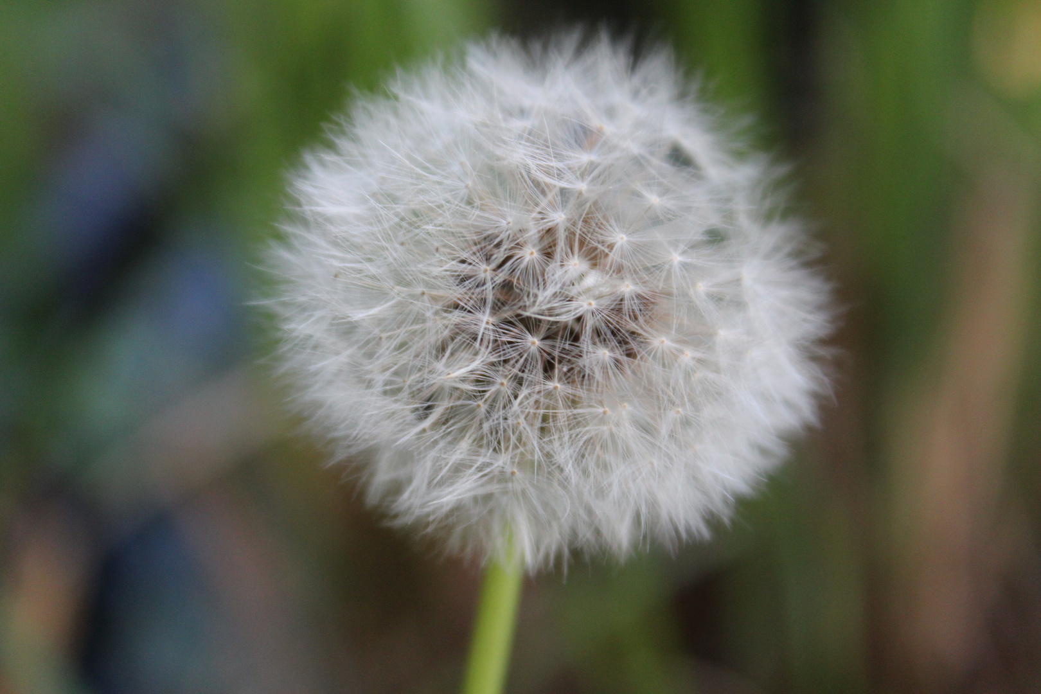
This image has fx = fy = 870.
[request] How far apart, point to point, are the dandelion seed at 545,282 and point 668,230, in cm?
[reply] 1.2 centimetres
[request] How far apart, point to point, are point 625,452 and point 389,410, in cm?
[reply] 1.8 centimetres
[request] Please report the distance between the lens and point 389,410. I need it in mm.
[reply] 66 millimetres
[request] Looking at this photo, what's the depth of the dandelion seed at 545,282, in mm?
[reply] 64 millimetres
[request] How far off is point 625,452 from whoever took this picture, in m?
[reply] 0.065 metres
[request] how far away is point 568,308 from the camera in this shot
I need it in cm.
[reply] 6.3 centimetres
